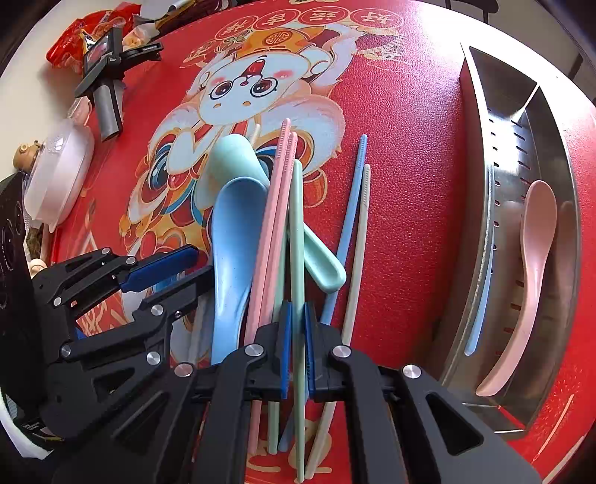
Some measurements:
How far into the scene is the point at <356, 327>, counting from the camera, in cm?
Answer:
12.4 centimetres
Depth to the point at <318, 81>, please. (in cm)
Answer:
16.3 centimetres
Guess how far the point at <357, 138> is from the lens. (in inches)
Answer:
5.7 inches
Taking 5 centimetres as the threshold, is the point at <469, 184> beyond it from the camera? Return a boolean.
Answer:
true
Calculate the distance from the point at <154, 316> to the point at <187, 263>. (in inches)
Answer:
2.3 inches
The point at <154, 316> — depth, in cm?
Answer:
9.8 centimetres
